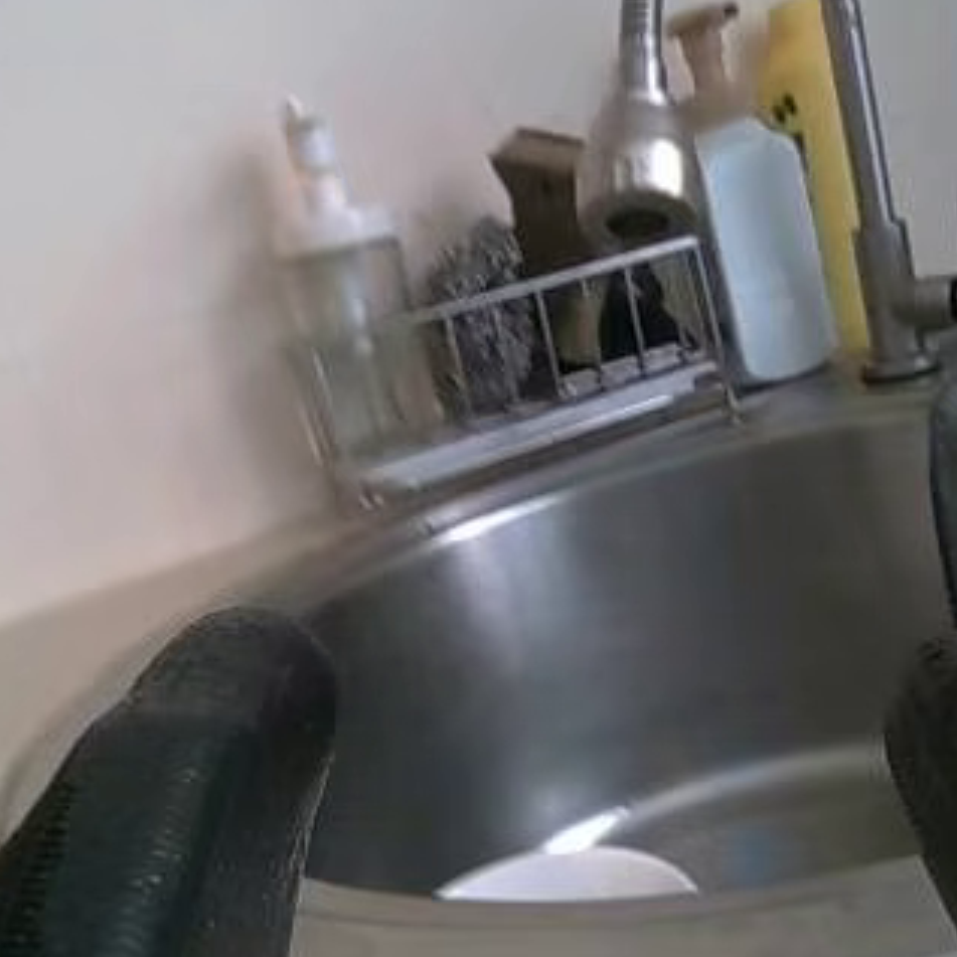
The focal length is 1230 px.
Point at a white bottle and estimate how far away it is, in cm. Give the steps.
Location: (753, 191)
Edge pixels: (715, 4), (790, 377)
Apparent span = √((790 - 715)² + (377 - 4)²) = 380 px
Actual span ≈ 18.8 cm
Distance from the camera = focal length · actual span / apparent span = 1230 · 18.8 / 380 = 60.9 cm
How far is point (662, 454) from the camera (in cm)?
57.3
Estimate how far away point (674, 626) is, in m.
0.562
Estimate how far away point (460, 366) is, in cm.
57.3
